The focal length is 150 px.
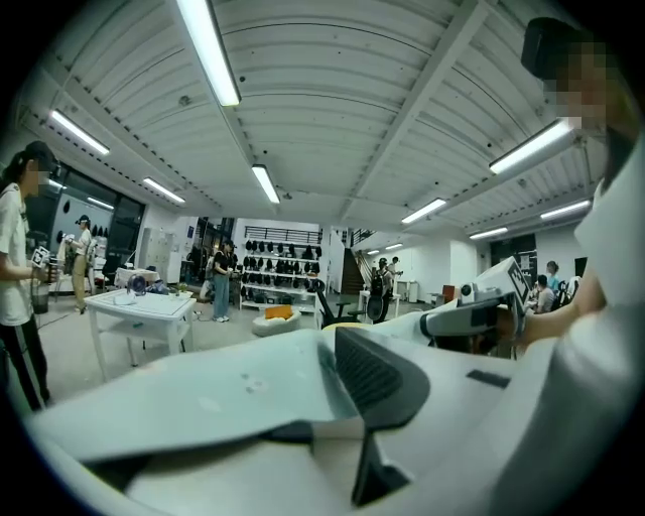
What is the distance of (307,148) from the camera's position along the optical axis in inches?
75.45

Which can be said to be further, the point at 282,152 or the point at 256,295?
the point at 256,295

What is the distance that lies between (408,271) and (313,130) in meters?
4.639

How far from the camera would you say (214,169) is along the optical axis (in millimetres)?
2322

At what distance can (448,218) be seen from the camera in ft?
10.010

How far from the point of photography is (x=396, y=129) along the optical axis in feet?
4.142

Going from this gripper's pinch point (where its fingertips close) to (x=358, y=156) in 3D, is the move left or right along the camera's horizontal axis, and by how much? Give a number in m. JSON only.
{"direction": "right", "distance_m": 0.530}

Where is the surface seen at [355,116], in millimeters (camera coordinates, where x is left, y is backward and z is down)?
(-372, -1324, -1570)

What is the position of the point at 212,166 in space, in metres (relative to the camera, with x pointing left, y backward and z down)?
(2.058, -2.229, -1.674)

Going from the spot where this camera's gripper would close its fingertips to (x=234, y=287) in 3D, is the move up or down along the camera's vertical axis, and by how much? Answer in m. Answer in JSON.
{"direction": "down", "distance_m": 0.783}

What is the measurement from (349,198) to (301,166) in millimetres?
1169

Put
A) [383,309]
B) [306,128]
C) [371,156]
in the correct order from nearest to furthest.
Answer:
[306,128]
[371,156]
[383,309]

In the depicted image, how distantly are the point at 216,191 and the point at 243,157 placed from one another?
2.001m

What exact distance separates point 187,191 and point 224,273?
7.968 feet

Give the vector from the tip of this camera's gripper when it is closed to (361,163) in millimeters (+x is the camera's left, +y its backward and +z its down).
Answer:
(-607, -2021, -1505)

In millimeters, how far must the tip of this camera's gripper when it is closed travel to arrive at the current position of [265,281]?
3845

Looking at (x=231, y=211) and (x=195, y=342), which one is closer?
(x=195, y=342)

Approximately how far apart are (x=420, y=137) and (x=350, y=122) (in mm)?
902

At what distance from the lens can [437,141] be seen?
136.4 centimetres

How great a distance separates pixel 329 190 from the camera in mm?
3088

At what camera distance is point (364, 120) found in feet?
4.464

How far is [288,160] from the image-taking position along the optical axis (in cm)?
220.3

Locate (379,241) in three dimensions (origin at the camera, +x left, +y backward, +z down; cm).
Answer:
(-179.9, -457.9, -46.0)

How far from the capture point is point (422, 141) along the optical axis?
1.446 m

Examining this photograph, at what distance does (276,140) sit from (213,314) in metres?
3.477

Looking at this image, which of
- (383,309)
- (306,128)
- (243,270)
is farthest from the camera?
(243,270)
